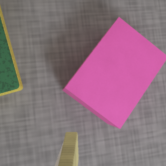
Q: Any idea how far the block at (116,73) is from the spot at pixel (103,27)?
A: I get 6.9 centimeters.
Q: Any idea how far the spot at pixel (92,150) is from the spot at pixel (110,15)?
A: I get 13.7 centimeters.
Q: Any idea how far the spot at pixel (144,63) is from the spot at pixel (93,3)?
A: I get 8.9 centimeters.
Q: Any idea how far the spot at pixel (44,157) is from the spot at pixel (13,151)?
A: I get 2.8 centimeters.
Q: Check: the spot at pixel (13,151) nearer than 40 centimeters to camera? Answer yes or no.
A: yes
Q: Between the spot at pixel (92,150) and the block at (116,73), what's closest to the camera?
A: That's the block at (116,73).
